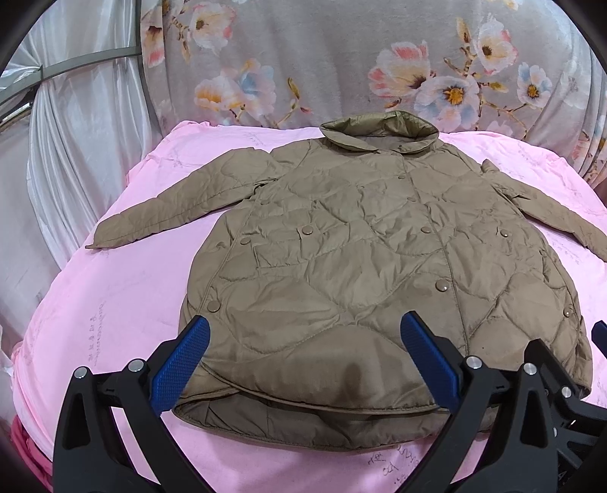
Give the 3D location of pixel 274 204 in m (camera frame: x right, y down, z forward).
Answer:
(-0.040, -0.056, 0.317)

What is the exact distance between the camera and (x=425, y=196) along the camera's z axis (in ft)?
1.03

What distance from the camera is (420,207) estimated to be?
0.27m

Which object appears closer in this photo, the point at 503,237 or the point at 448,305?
the point at 448,305

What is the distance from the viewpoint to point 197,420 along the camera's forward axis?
0.12m

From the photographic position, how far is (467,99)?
17.13 inches

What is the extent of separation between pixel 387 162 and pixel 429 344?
1.273ft

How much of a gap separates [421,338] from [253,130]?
663 mm

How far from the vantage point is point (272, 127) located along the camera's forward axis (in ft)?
2.11

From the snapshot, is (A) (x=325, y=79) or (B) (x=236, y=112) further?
(B) (x=236, y=112)

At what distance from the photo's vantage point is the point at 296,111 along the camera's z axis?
59.1 centimetres

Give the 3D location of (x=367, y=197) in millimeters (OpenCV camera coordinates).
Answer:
(87, -64, 302)

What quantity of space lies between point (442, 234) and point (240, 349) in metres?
0.24

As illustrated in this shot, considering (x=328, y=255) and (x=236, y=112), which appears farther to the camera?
(x=236, y=112)

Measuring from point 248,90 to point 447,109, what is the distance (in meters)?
0.57

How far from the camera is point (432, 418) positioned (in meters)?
0.10

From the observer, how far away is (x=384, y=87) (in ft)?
1.60

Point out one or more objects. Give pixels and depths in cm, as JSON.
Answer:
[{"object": "pink tabletop", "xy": [125, 303], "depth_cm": 24.0}, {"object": "coat", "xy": [379, 273], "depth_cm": 20.5}]
